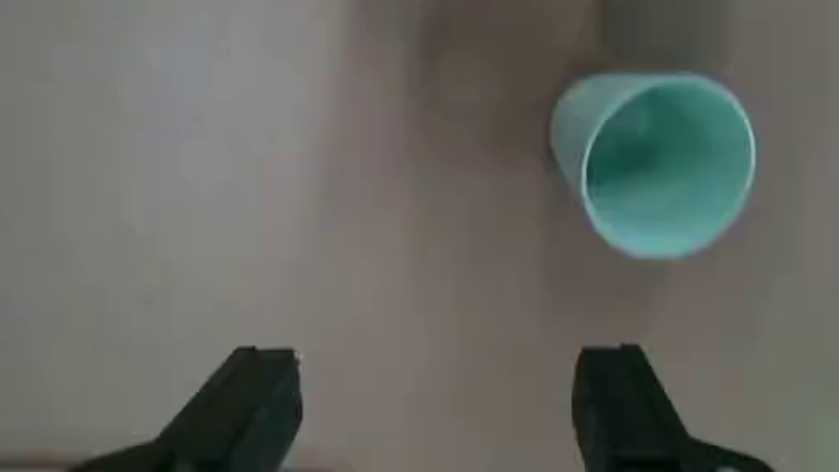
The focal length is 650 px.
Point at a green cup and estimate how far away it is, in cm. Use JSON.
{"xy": [658, 163], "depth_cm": 32.5}
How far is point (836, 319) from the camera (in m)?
0.403
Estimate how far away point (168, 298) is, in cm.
31.9
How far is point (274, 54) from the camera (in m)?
0.299
